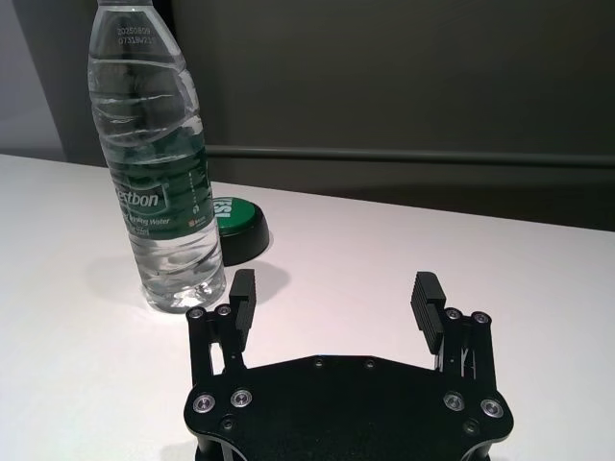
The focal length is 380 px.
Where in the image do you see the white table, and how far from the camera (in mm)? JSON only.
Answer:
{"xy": [500, 270], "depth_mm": 328}

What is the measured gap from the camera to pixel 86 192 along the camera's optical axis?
0.466m

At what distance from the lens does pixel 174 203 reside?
23.7 cm

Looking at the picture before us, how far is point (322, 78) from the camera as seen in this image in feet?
2.619

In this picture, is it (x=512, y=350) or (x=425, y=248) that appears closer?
(x=512, y=350)

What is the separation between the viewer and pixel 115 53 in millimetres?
195

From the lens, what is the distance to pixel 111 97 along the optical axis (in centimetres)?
20.1

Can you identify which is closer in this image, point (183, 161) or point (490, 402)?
point (490, 402)

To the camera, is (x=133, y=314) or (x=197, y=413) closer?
(x=197, y=413)

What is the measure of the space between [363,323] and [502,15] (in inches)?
28.06

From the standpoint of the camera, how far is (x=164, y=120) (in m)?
0.214

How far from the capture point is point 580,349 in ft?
0.824

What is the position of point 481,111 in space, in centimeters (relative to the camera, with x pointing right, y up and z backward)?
(36.2, 25.8, -79.1)

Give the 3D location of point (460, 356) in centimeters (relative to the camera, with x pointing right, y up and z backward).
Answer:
(5.0, -4.1, -12.5)

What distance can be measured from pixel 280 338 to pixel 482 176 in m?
0.767

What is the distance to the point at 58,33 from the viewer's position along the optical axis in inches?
21.77

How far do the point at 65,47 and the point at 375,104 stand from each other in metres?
0.565

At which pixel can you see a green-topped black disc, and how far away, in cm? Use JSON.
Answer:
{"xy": [238, 228], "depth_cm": 33.6}

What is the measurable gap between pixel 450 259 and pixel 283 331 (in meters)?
0.171
